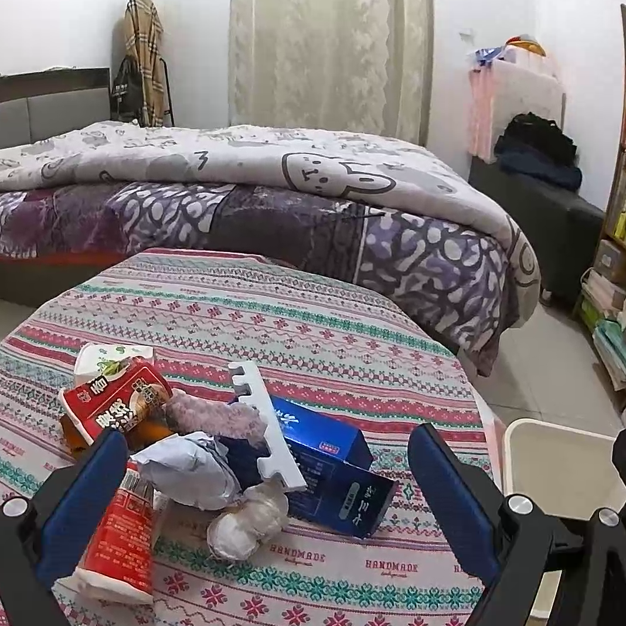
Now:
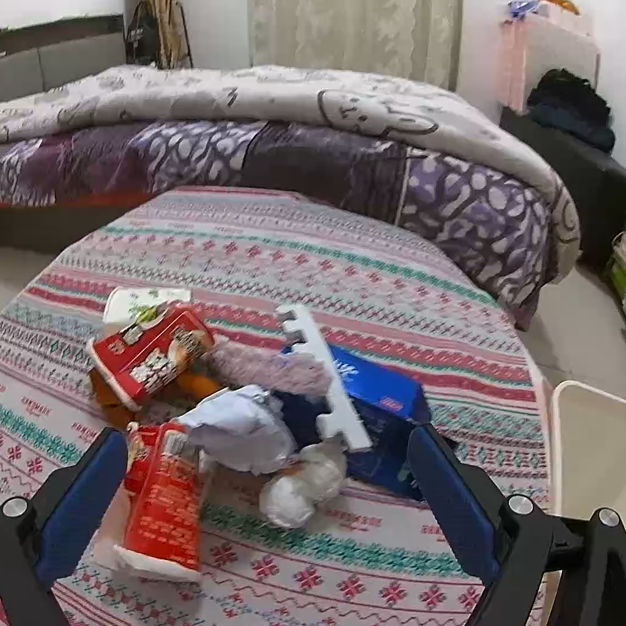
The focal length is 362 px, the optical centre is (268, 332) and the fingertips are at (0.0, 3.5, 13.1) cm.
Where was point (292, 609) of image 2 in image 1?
out of view
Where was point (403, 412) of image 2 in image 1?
[341, 456]
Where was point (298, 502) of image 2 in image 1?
[241, 536]
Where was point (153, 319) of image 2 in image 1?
[117, 372]
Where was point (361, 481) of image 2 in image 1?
[305, 520]
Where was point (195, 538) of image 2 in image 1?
[147, 564]
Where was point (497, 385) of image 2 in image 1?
[444, 429]
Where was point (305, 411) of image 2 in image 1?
[247, 455]
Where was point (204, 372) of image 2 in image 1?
[164, 422]
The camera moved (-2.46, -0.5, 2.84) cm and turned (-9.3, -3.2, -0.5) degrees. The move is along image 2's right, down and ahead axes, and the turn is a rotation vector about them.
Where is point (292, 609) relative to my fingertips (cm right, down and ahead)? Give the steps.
Same point in image 1: out of view, so can't triangulate
Depth: about 17.5 cm
Right of the camera: about 1.5 cm
Down from the camera: about 17.1 cm
From the fingertips = (right, down, depth) - fingertips = (1.5, 17.1, 17.5) - (0.0, 3.5, 13.1) = (1.5, 13.6, 4.4) cm
Between the fingers? no
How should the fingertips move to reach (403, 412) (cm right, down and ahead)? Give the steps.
Same point in image 1: (341, 456)
Lens distortion: too large to triangulate
Depth: about 21.8 cm
Right of the camera: about 8.7 cm
Down from the camera: about 5.2 cm
From the fingertips = (right, down, depth) - fingertips = (8.7, 5.2, 21.8) - (0.0, 3.5, 13.1) = (8.7, 1.7, 8.7) cm
Between the fingers? no
